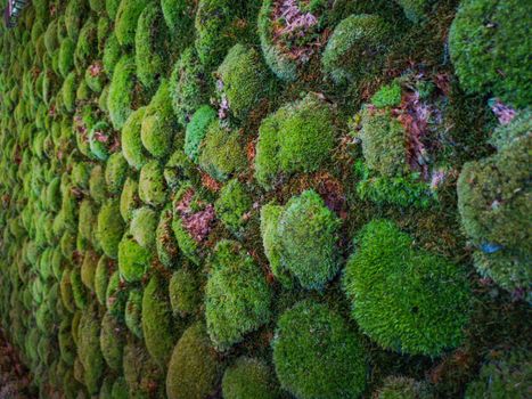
From the camera, how far is the green moss clump @ (406, 293) in cm? Answer in JSON.
Answer:
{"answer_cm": 42.0}
What's the depth of the surface at (457, 254) in this frame in cm? Answer in JSON.
Answer:
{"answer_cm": 40.6}
Range to the surface at (368, 57) in cm? Answer in JSON.
Answer:
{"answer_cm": 45.9}
what is distance of the surface at (334, 48) to the camera
Give it in cm. Answer in JSON.
Answer:
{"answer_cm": 47.6}
Judging from the image, how far is the green moss clump @ (406, 293) from the surface at (368, 57) in cm? Answer in JSON.
Answer:
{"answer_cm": 19.1}
distance from camera to the surface at (308, 22) in cm? Answer in JSON.
Answer:
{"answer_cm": 49.9}
